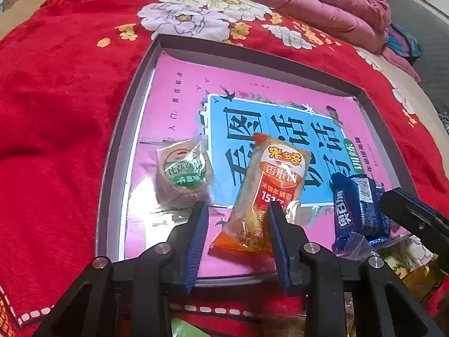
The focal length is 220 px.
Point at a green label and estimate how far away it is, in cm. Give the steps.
Location: (185, 167)
Edge pixels: (164, 164), (206, 171)
Size in pixels = √((206 - 164)² + (171 - 164)²) = 43 px
Physical size ≈ 2.6 cm
Depth = focal length × physical size / size in pixels = 220 × 2.6 / 43 = 13.3 cm
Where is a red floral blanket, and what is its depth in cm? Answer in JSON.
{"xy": [61, 119], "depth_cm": 13.0}
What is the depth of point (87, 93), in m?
0.149
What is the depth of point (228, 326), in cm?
9.8
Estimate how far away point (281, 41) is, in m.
0.312
